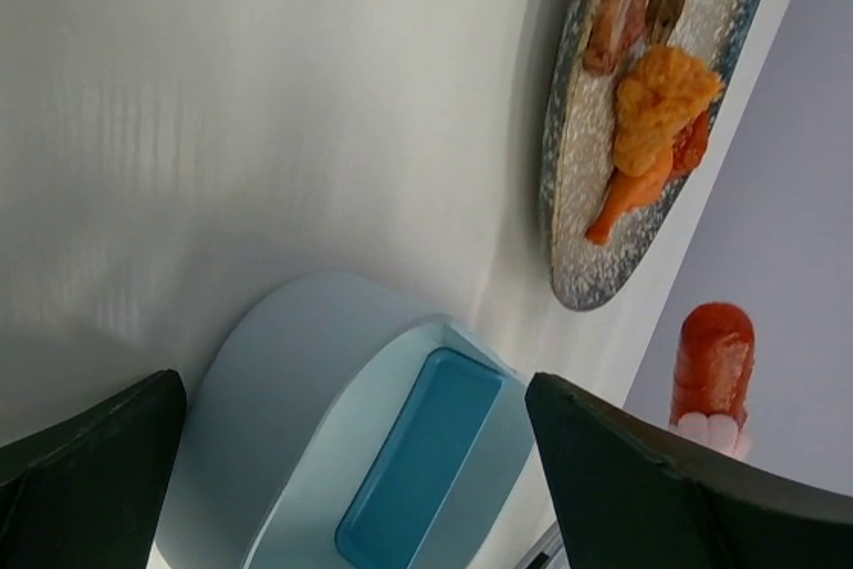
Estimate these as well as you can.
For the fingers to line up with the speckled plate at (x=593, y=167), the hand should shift five inches to the right.
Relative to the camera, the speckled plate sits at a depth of twelve inches.
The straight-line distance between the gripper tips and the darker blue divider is four inches.
